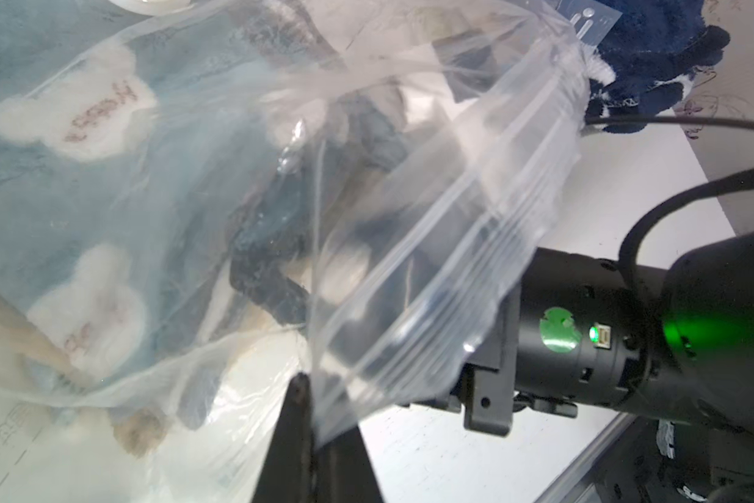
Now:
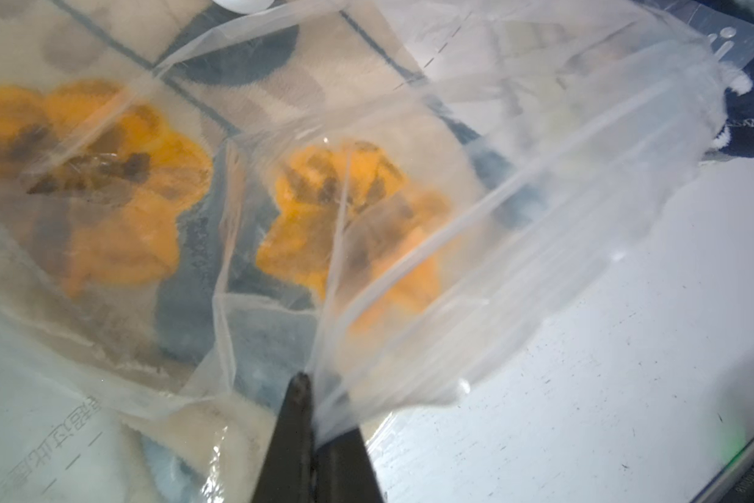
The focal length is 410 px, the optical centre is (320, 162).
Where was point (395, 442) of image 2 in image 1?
hidden
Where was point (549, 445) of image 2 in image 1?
hidden
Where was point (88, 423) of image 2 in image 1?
[35, 425]
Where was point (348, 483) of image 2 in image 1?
on the gripper
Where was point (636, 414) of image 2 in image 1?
hidden
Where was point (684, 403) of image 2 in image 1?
hidden
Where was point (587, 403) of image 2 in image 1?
hidden
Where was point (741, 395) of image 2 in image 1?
hidden
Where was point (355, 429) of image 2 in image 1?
on the gripper
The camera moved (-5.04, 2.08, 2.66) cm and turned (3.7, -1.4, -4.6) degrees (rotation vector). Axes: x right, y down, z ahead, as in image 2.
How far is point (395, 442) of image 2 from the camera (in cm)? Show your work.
In image 1: hidden, so can't triangulate
Estimated depth: about 23.2 cm
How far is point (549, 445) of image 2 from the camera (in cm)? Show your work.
In image 1: hidden, so can't triangulate
Estimated depth: about 26.8 cm
